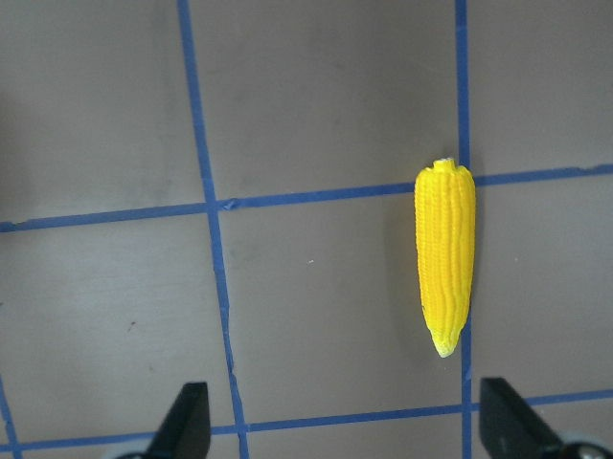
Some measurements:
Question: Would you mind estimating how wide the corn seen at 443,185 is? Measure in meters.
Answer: 0.047 m

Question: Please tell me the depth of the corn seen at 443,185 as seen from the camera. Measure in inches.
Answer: 14.6 in

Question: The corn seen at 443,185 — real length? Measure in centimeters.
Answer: 18.7 cm

